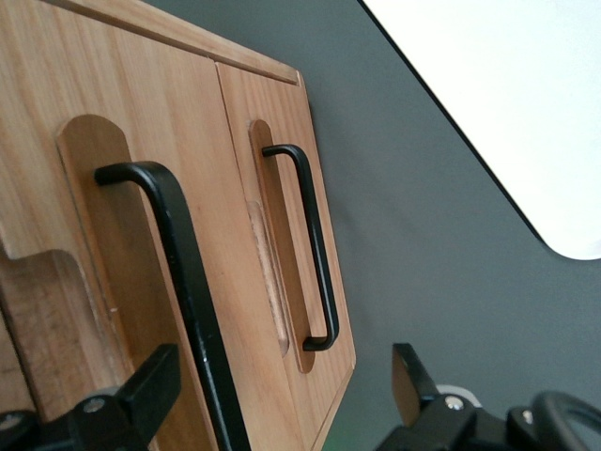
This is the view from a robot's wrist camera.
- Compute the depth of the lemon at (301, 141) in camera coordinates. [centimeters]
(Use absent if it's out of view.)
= absent
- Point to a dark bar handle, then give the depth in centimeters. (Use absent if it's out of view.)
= (179, 282), 13.6 cm
